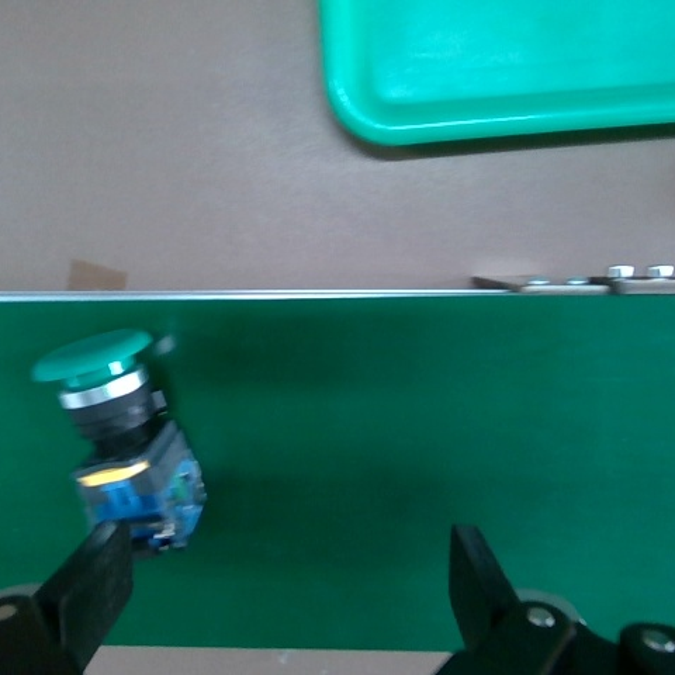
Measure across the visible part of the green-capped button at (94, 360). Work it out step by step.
Actual size: about 4.1 cm
Opposite edges: (35, 379), (147, 345)
Size in pixels = sqrt((147 - 35)^2 + (379 - 345)^2) = 117 px
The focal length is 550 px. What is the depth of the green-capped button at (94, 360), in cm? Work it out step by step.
Depth = focal length * actual size / size in pixels = 550 * 4.1 / 117 = 19.3 cm
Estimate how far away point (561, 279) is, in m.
0.266
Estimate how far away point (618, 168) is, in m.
0.256
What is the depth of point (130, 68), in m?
0.256
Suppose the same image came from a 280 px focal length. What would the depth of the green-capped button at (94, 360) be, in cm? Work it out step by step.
Depth = focal length * actual size / size in pixels = 280 * 4.1 / 117 = 9.8 cm
